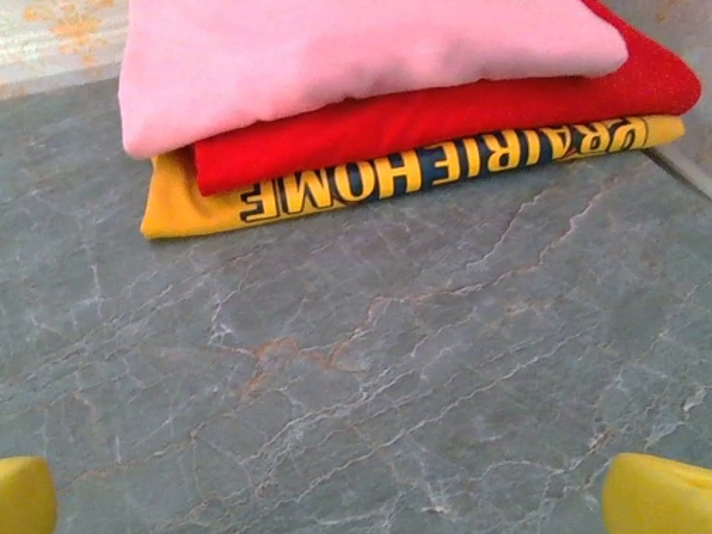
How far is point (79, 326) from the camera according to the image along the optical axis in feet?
0.71

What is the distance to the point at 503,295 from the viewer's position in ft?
0.72

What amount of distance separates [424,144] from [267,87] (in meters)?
0.08

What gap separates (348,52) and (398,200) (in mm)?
70

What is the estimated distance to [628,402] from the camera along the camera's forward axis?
18.7 centimetres

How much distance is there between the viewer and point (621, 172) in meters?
0.27

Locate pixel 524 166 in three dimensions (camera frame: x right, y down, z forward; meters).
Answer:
(0.083, -0.050, 0.278)

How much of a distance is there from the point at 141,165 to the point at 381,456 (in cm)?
20.8

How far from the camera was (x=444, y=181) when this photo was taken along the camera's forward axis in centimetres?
26.4

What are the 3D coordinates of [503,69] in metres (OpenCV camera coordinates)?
(0.065, -0.087, 0.246)

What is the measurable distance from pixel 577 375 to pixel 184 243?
172 mm

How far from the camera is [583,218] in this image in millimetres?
251

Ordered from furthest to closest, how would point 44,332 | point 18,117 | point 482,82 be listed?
point 18,117, point 482,82, point 44,332

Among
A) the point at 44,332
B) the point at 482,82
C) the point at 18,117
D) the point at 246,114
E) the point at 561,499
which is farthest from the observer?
the point at 18,117

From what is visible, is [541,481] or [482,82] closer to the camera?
[541,481]

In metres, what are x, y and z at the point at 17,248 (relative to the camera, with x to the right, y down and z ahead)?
(-0.160, -0.009, 0.250)

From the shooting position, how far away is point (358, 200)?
256 mm

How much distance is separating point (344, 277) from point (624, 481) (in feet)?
0.50

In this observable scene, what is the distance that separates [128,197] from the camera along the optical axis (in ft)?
0.90

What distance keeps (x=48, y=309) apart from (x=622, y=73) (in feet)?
0.95

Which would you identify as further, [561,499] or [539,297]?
[539,297]

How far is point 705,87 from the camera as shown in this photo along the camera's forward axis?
33.8 centimetres
